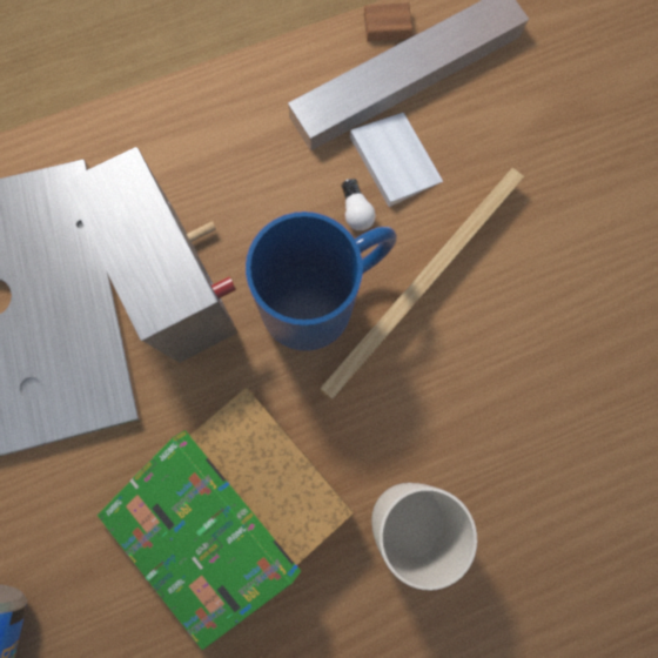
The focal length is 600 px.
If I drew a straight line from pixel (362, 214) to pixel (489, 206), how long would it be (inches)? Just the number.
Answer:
3.9
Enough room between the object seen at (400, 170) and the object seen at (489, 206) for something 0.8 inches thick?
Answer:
Yep.
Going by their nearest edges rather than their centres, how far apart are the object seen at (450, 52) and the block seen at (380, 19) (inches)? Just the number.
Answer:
0.4
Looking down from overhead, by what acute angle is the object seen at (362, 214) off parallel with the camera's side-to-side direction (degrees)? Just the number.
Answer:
72
